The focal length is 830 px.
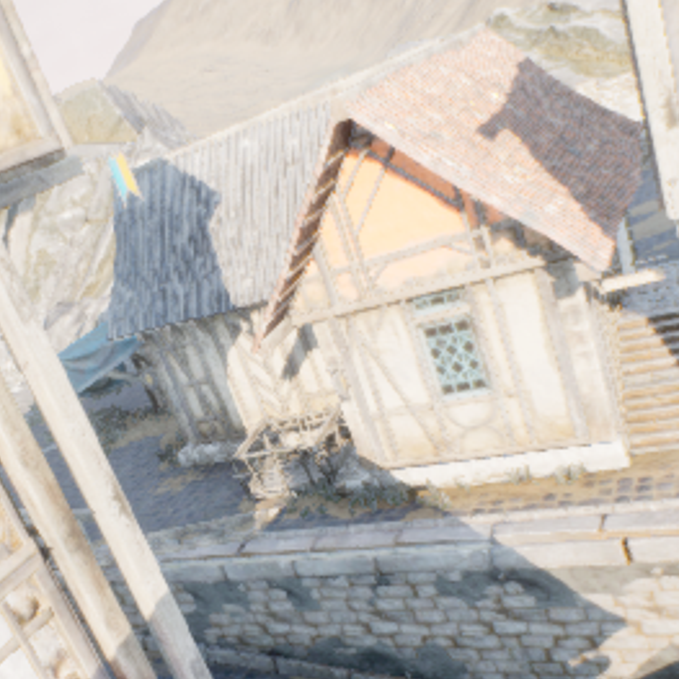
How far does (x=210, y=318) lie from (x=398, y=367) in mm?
5224

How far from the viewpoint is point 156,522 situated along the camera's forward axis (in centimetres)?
1629

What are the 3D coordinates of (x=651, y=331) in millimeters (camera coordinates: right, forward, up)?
(4768, 14213, -9)

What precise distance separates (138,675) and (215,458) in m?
11.0

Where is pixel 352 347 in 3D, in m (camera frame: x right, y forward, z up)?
(0.12, 13.75, -0.20)

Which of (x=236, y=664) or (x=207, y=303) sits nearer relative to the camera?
(x=236, y=664)

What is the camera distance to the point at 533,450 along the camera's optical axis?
13.4 metres

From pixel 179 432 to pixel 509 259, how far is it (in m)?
11.6

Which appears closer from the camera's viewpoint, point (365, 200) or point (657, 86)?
point (657, 86)

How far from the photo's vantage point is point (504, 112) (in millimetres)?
14906

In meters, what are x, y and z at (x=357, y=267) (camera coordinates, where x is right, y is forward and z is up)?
(0.17, 12.97, 1.01)

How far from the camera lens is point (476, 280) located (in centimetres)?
1247

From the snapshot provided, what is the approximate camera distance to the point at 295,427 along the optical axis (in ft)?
54.6

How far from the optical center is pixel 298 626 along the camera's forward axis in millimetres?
13915

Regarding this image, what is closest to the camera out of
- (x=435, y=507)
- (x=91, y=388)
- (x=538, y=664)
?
(x=538, y=664)

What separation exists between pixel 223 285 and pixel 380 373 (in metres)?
4.49

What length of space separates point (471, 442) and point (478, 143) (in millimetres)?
4539

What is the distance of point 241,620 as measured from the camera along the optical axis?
1434 centimetres

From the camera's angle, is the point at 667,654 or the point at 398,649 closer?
the point at 667,654

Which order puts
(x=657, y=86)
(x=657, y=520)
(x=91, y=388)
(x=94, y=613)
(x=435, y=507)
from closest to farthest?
1. (x=94, y=613)
2. (x=657, y=86)
3. (x=657, y=520)
4. (x=435, y=507)
5. (x=91, y=388)

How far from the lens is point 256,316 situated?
16918 mm

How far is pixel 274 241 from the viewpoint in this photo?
54.6 feet

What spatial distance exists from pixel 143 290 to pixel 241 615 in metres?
7.34
